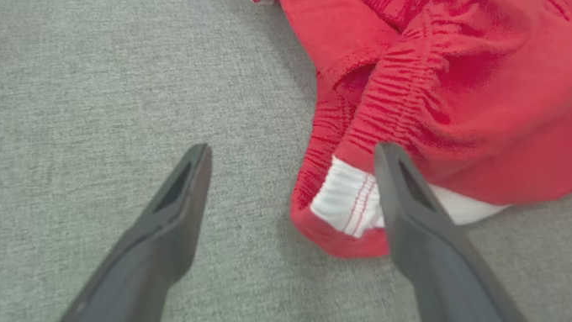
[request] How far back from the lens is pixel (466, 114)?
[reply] roughly 0.135 meters
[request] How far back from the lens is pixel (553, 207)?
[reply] roughly 0.172 meters
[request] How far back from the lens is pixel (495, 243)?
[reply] roughly 0.158 meters
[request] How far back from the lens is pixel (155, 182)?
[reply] roughly 0.153 meters
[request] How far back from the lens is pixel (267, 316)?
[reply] roughly 0.133 meters
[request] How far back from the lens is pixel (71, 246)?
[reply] roughly 0.137 meters
